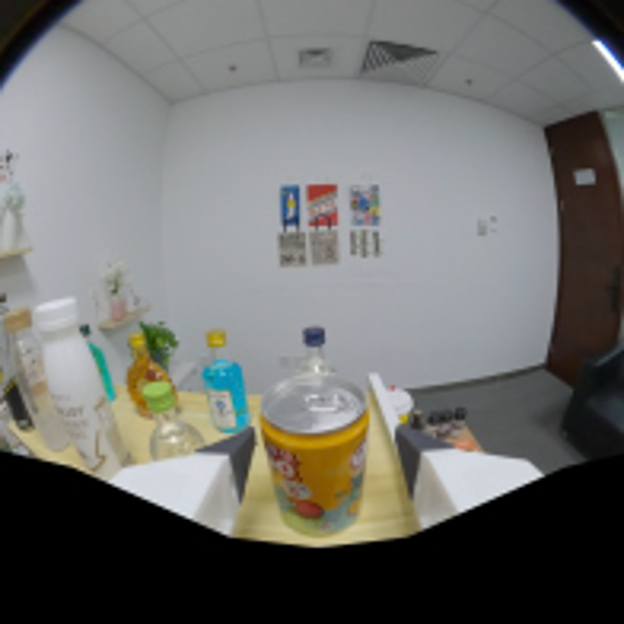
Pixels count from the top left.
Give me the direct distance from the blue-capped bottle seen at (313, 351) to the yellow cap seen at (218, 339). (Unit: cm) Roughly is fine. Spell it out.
eight centimetres
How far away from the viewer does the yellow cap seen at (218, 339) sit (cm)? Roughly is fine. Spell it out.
twenty-three centimetres
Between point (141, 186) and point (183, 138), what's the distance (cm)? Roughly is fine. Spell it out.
fifty-three centimetres
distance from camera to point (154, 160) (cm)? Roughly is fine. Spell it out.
one hundred fifty-nine centimetres
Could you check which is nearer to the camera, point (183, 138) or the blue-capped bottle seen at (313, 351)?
the blue-capped bottle seen at (313, 351)
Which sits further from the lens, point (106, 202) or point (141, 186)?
point (141, 186)
